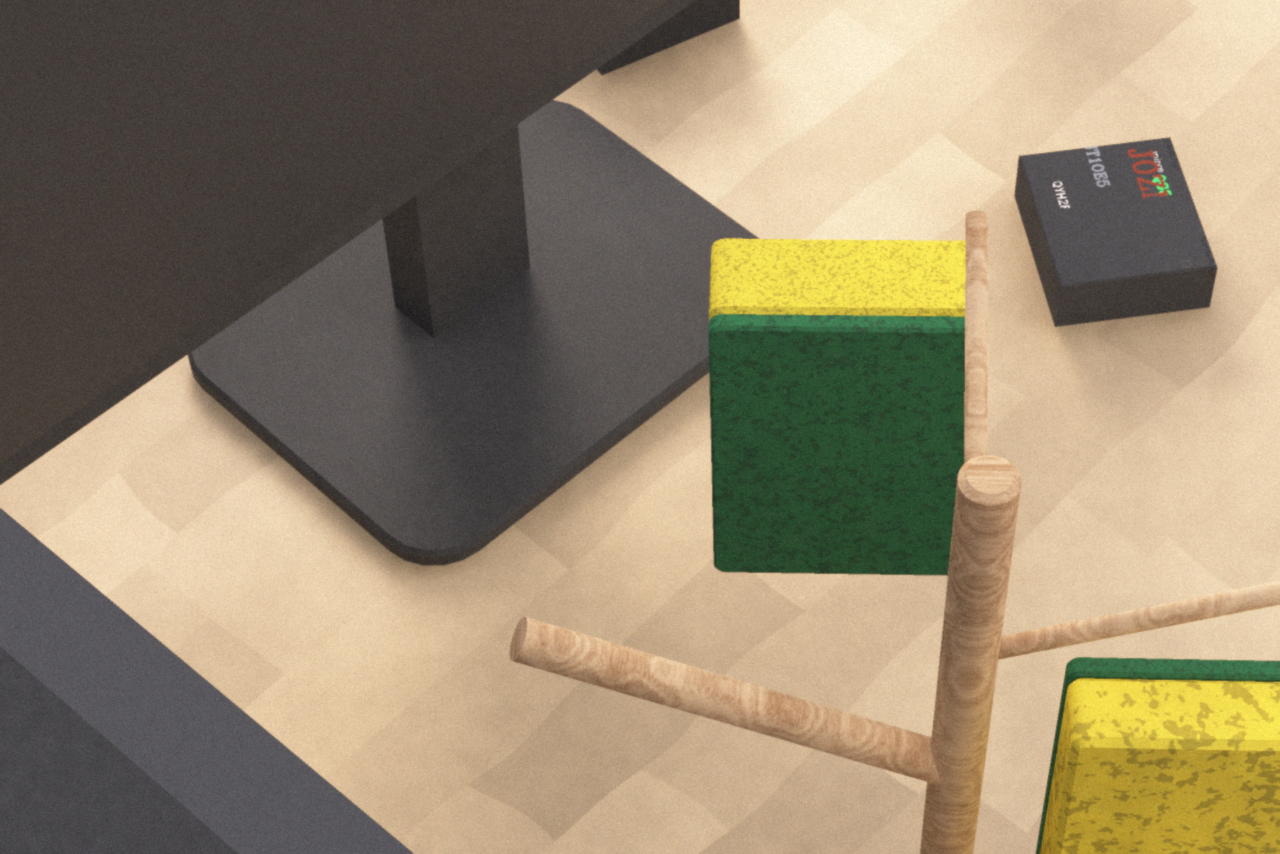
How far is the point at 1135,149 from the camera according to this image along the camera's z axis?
1.23 meters

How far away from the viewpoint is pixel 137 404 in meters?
1.19

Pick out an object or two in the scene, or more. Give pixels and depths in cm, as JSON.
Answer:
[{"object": "box", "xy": [1114, 232], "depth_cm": 119.6}]

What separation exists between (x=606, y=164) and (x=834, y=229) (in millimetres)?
105

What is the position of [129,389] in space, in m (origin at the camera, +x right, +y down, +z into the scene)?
(-0.188, -0.014, 1.045)

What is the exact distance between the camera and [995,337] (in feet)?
3.93

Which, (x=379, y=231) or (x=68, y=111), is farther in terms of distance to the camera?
(x=379, y=231)

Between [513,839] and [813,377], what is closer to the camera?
[813,377]

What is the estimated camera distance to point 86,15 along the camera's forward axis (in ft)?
3.00

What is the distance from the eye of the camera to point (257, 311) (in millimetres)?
1203

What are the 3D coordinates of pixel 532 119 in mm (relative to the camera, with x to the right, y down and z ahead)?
(-48, -138, 1270)

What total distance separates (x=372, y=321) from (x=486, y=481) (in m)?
0.10

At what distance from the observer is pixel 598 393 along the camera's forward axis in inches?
46.08

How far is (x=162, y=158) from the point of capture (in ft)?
3.23

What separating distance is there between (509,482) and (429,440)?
0.04 m

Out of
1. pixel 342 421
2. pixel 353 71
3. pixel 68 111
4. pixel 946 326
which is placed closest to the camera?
pixel 946 326

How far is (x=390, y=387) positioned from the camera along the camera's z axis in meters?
1.18

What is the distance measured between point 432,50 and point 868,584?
10.61 inches
